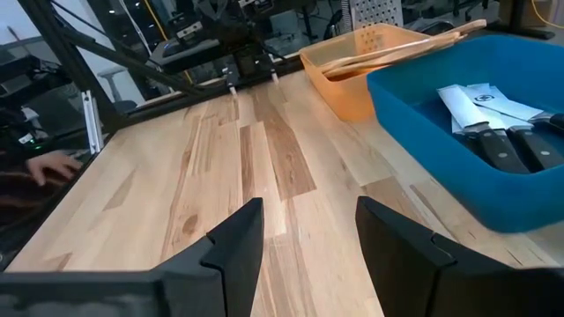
Prompt: Is the blue bin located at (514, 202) positioned less than 0.29 m from the arm's fingertips?
(1) No
(2) Yes
Response: (2) Yes

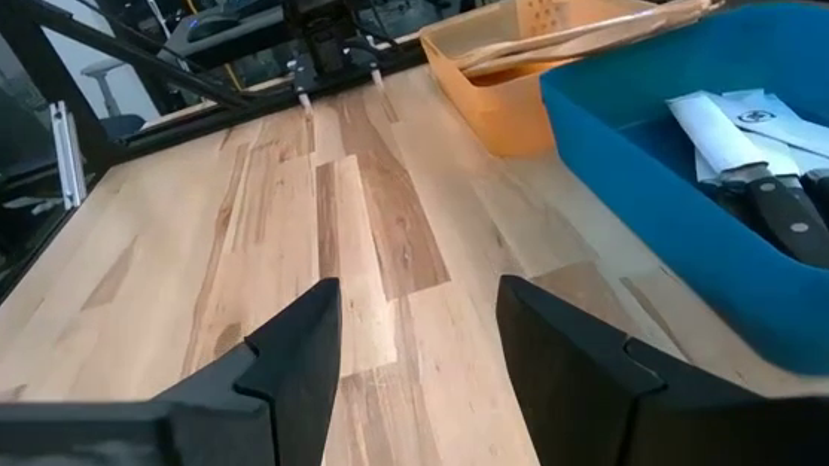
Prompt: Is the black handle located at (797, 233) positioned less than 0.13 m from the arm's fingertips?
(1) No
(2) Yes
Response: (1) No

